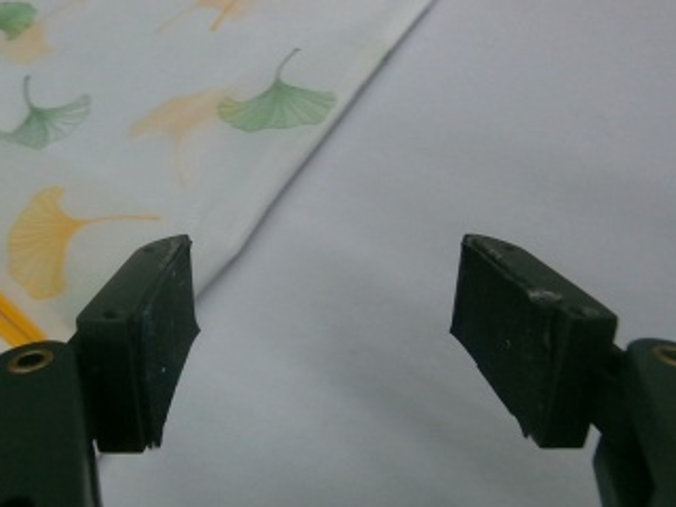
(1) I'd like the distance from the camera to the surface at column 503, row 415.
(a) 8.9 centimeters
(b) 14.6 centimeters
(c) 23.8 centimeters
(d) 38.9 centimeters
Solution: b
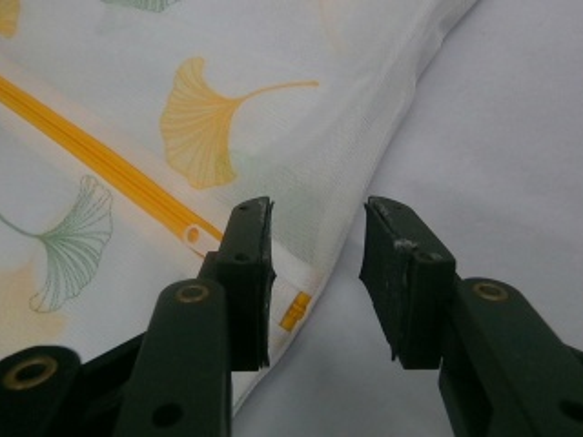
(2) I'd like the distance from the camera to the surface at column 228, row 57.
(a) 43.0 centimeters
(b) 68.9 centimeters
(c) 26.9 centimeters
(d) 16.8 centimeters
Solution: d
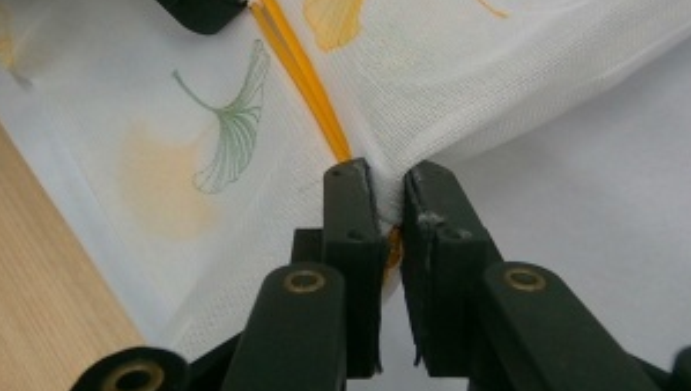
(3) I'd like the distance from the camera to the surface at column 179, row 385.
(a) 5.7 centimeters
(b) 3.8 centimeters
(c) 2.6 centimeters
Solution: a
